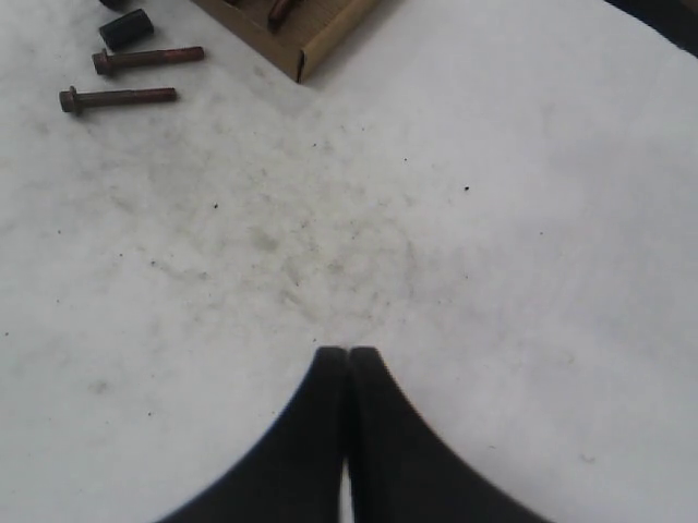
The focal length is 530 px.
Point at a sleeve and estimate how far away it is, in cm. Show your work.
Pixel: (125, 27)
Endpoints: (105, 41), (148, 19)
Span in the image = √((148 - 105)² + (41 - 19)²) = 48 px
Real span ≈ 3.4 cm
Depth = focal length × real span / span in the image = 530 × 3.4 / 48 = 37.5 cm
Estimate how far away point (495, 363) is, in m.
0.37
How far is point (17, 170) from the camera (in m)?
0.35
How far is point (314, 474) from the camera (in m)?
0.07
